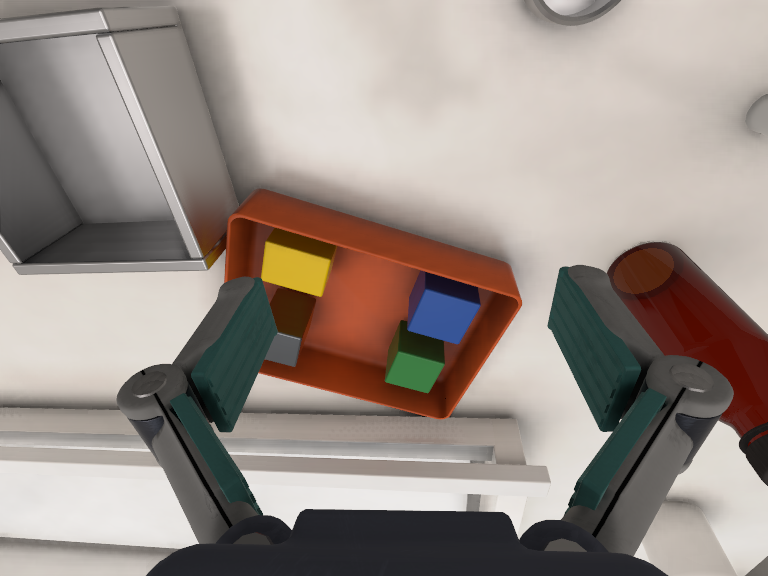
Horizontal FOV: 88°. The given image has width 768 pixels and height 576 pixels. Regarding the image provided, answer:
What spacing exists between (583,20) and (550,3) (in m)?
0.027

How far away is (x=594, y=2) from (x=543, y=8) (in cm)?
3.9

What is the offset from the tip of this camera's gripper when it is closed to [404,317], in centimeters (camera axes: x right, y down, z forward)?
(1.1, 2.4, 23.4)

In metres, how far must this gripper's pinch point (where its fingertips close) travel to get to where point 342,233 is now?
0.160

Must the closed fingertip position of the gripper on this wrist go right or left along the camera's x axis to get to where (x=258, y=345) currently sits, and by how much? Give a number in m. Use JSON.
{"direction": "left", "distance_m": 0.049}

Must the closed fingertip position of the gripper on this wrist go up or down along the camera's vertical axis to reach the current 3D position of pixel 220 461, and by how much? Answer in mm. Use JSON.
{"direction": "down", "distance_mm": 30}

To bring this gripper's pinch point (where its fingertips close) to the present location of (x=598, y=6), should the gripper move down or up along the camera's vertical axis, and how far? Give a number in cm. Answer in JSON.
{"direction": "up", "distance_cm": 15.5}

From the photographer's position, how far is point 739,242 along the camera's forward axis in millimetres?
301

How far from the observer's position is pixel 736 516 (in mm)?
527

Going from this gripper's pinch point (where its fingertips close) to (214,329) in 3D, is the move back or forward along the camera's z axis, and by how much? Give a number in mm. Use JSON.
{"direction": "back", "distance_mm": 26}

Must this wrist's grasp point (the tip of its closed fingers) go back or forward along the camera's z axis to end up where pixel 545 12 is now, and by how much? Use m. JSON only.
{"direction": "forward", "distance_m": 0.073}

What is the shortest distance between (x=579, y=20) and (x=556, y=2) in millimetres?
25

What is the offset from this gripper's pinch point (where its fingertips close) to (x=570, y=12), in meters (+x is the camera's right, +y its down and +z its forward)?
(0.098, -0.162, 0.090)

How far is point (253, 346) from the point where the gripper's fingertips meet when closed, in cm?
5.3

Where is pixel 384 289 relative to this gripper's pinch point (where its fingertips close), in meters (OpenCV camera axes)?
(-0.008, -0.003, 0.217)

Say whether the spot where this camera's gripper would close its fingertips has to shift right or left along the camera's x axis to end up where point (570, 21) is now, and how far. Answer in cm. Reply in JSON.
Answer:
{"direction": "right", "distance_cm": 9.1}

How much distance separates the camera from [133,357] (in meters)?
0.443

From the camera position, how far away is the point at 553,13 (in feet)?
0.687

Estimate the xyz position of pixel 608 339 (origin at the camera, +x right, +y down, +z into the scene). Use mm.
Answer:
(55, 13, 97)

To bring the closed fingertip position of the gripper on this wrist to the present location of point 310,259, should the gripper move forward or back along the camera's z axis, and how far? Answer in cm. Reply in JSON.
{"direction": "forward", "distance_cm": 15.8}
